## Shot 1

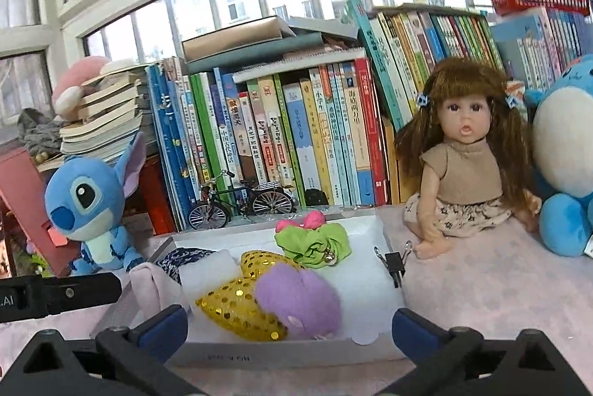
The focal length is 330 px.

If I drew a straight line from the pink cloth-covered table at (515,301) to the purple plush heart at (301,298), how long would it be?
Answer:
roughly 8.2in
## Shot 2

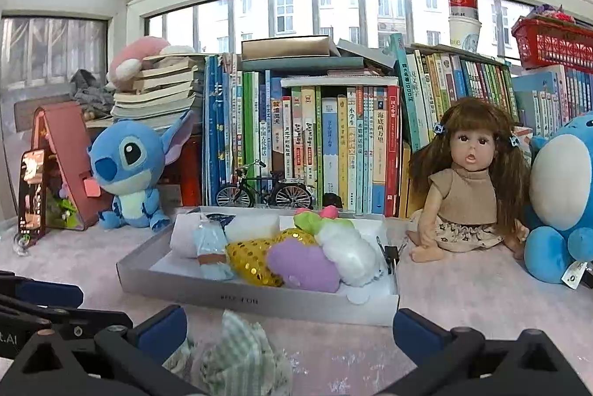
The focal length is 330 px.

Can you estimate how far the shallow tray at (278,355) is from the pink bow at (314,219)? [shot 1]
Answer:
roughly 7.9in
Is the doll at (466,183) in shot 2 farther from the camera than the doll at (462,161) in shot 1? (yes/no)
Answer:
yes
